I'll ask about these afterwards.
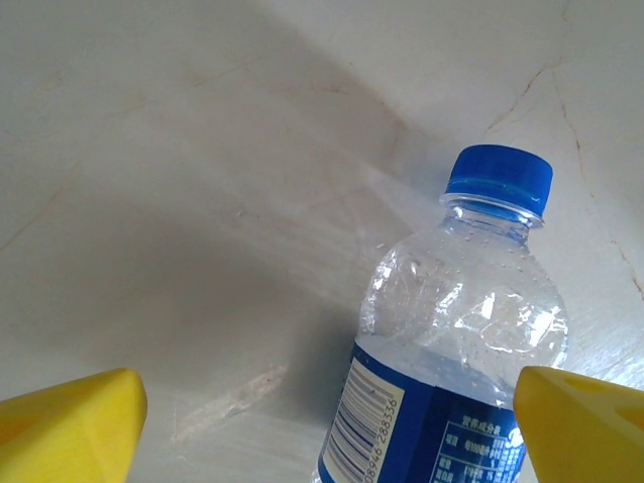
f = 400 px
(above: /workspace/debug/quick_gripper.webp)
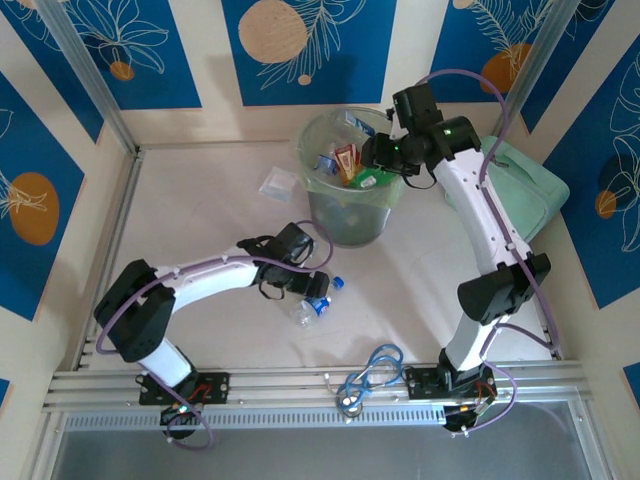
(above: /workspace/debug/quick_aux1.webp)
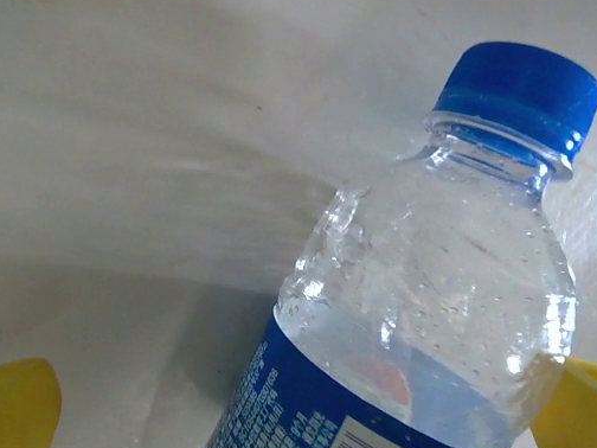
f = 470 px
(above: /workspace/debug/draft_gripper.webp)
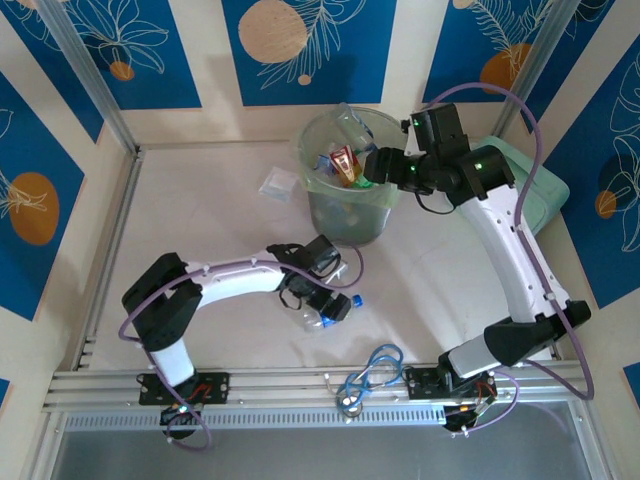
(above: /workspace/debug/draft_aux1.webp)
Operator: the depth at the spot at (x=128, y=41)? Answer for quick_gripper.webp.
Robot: 11.5 cm
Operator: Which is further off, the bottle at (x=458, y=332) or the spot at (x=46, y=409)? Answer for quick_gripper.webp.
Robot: the bottle at (x=458, y=332)
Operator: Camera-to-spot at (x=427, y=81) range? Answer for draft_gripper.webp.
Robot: 12.5 cm
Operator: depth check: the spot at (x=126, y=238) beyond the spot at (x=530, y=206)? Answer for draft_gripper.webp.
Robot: yes
